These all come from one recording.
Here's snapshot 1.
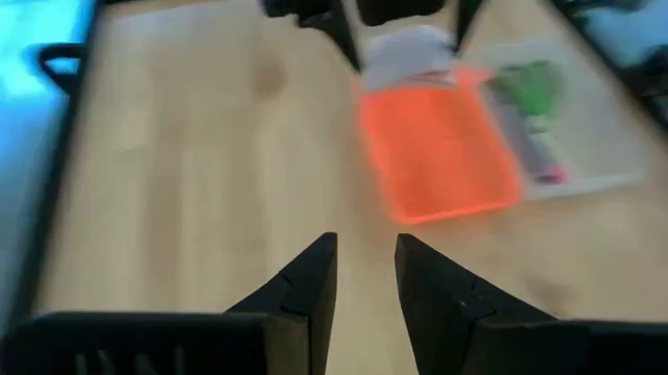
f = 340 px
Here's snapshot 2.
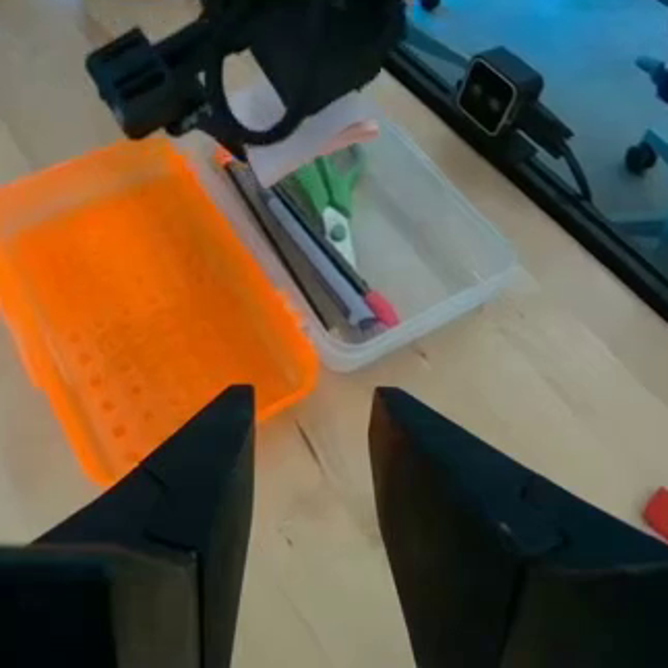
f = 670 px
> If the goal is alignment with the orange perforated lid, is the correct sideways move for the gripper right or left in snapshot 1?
right
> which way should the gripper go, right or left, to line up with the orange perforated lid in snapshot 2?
left
